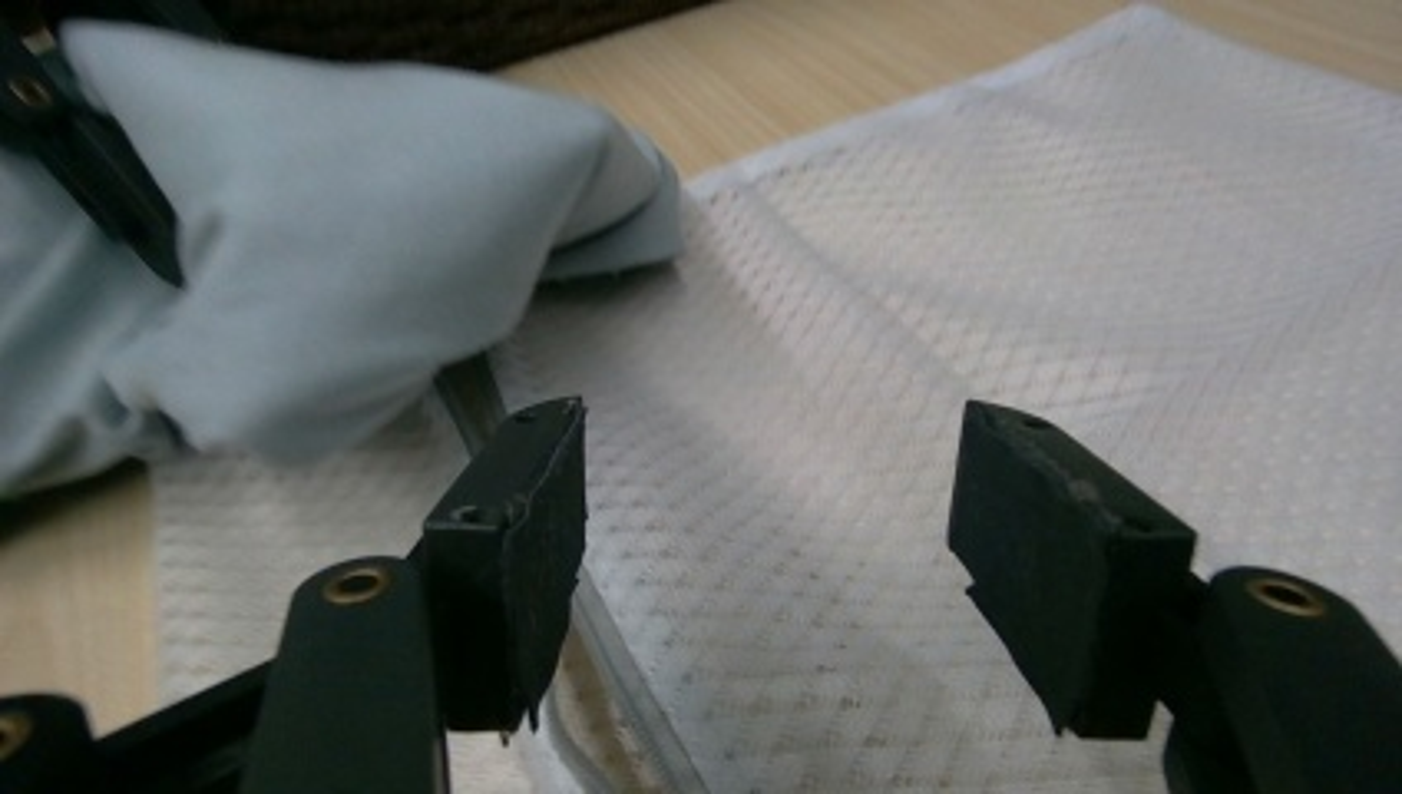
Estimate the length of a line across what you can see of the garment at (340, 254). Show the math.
Physical size ≈ 8.1 cm
Opposite edges: (340, 67), (340, 448)
Size in the image = 448 - 67 = 381 px
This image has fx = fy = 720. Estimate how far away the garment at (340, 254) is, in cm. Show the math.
Depth = focal length · physical size / size in the image = 720 · 8.1 / 381 = 15.3 cm
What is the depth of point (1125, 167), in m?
0.23
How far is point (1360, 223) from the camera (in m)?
0.20
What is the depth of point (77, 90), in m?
0.15
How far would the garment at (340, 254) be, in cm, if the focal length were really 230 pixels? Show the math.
Depth = focal length · physical size / size in the image = 230 · 8.1 / 381 = 4.9 cm
